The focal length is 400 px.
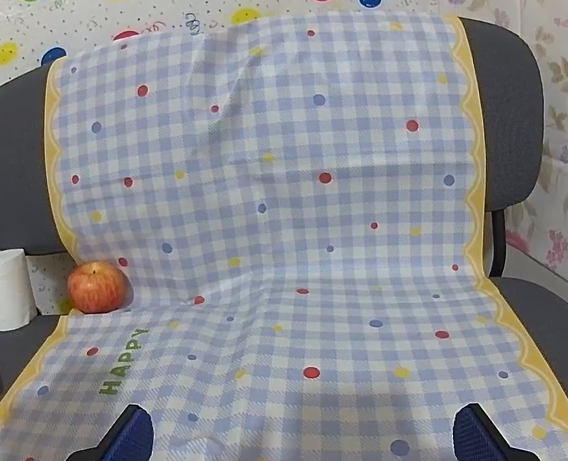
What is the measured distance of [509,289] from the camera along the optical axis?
44.4 centimetres

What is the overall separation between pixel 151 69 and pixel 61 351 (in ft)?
1.182

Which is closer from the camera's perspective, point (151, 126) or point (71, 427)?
point (71, 427)

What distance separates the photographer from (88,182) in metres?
0.476

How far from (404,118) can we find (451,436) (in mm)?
364

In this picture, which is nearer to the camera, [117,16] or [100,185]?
[100,185]

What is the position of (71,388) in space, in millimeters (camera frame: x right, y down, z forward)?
(-227, 155, 352)

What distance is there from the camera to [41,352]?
42.2 centimetres

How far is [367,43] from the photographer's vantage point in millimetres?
462

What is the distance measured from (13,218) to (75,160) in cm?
14.4

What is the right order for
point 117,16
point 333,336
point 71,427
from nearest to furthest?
point 71,427 < point 333,336 < point 117,16

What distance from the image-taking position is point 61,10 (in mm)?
510

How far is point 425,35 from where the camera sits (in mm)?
455

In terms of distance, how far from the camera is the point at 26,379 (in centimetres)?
37.2

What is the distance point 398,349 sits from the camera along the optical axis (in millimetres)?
368

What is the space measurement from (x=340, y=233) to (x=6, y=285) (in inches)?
18.44

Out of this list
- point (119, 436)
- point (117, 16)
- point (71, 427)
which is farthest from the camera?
point (117, 16)

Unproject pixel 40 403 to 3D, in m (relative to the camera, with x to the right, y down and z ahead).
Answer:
(-0.259, 0.168, 0.333)

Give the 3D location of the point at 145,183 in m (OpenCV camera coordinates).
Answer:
(-0.168, -0.061, 0.469)

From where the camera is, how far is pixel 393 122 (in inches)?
18.48

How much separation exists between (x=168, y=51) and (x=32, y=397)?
0.427 metres

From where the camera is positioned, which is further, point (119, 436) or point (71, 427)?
point (71, 427)

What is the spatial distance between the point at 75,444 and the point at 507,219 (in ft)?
2.422
